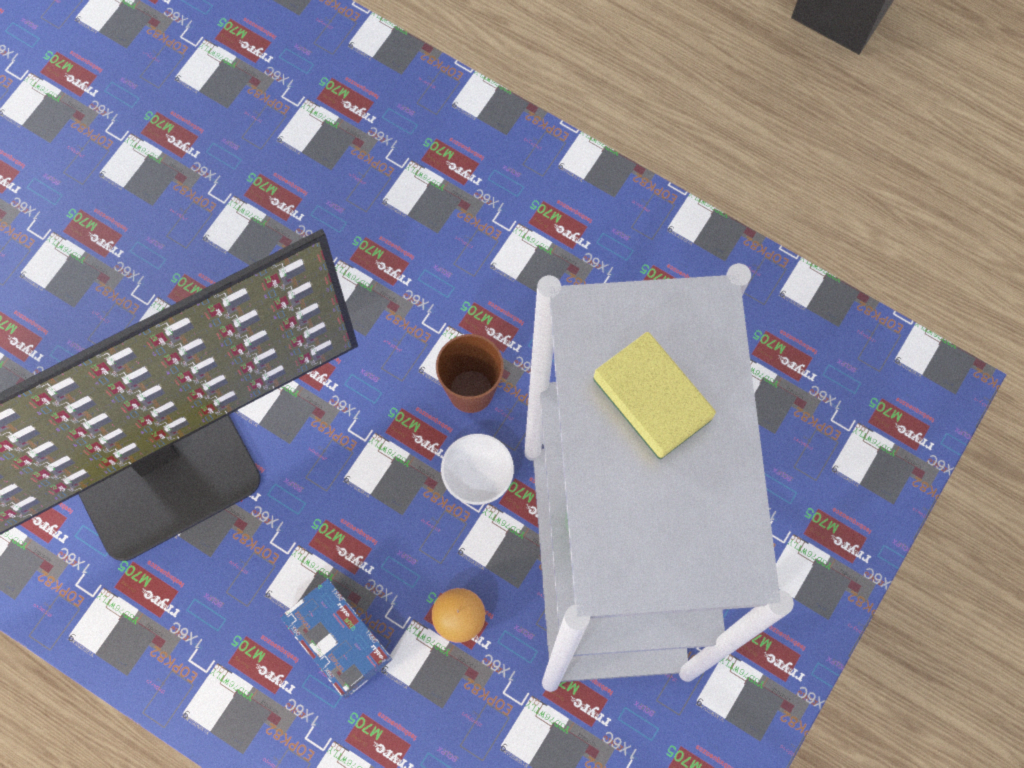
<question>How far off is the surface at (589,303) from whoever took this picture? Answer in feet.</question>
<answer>Along the camera's viewing axis, the surface at (589,303) is 4.2 feet out.</answer>
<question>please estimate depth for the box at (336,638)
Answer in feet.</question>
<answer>Measured from the camera, the box at (336,638) is 5.8 feet away.</answer>
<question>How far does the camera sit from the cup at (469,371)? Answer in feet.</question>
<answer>The depth of the cup at (469,371) is 6.3 feet.</answer>
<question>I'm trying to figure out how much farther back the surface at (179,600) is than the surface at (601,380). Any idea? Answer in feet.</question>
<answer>With the surface at (601,380) set to zero depth, the surface at (179,600) sits at 1.9 feet.</answer>
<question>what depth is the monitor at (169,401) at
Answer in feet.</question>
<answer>The distance between the lens and the monitor at (169,401) is 5.4 feet.</answer>
